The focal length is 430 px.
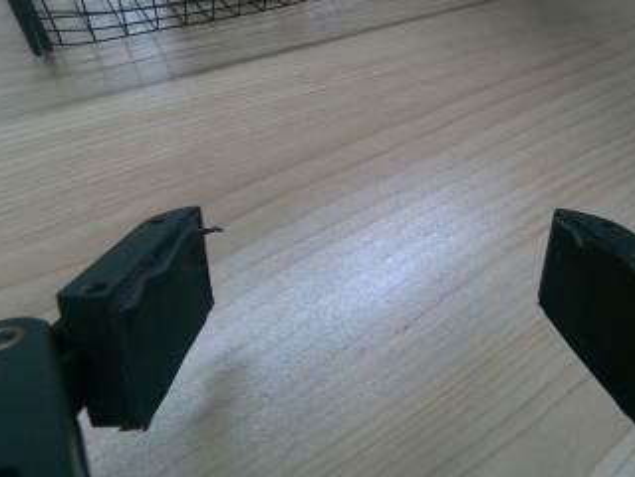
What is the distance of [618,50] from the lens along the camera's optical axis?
24.7 cm

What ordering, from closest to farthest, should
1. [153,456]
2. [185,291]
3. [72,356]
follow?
[72,356] < [185,291] < [153,456]

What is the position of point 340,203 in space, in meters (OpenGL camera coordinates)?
(0.009, 0.013, -0.167)

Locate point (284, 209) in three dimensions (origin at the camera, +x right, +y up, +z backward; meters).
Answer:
(-0.012, 0.011, -0.163)

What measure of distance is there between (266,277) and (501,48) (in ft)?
0.620

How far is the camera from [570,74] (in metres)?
0.228

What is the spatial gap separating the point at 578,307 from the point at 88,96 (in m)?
0.191

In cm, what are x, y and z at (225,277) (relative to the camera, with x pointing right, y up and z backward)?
(-3.0, -1.3, -14.7)

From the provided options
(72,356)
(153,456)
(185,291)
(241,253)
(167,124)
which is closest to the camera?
(72,356)

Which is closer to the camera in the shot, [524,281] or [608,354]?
[608,354]

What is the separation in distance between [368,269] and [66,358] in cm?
10.1

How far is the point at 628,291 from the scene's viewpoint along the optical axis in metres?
0.072

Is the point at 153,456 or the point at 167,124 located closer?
the point at 153,456

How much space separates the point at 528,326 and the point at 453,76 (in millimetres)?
133

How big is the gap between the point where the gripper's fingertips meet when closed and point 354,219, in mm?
57

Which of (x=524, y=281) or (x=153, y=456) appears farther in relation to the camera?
(x=524, y=281)

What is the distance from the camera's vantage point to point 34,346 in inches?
2.65

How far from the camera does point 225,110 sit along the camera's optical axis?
0.186m

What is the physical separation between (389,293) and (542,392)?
59mm

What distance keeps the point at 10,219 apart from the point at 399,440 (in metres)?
0.144

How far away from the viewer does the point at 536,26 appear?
249 mm

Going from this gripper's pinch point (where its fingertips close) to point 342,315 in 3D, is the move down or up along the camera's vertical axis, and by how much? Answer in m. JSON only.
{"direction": "down", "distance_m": 0.030}

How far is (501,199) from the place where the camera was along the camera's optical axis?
17.6 centimetres

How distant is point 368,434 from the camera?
12.5cm

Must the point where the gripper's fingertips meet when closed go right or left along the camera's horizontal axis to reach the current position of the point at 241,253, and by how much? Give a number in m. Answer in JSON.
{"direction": "left", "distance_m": 0.039}

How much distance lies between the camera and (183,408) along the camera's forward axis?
4.91 inches

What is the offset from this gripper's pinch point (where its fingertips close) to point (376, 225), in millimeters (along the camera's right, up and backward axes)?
(10, 0, -56)
